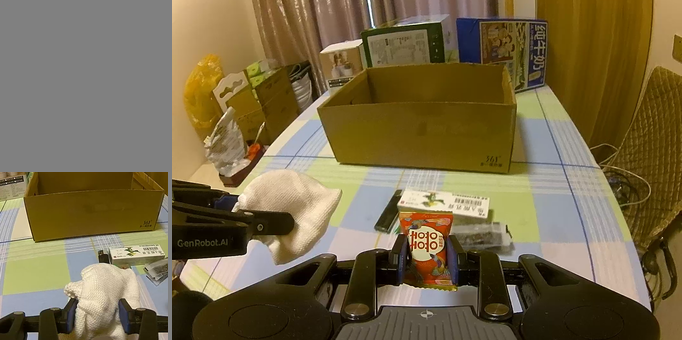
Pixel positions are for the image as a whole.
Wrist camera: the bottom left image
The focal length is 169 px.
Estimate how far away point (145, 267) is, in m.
0.358
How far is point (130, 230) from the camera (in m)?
0.454
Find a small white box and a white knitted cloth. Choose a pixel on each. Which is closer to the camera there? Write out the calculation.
Small white box: pixel (9, 175), depth ≈ 48.8 cm
White knitted cloth: pixel (105, 295), depth ≈ 13.3 cm
Comparison: 13.3 < 48.8
Answer: white knitted cloth
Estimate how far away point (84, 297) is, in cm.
13.0
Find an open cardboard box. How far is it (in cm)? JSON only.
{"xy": [92, 208], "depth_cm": 37.3}
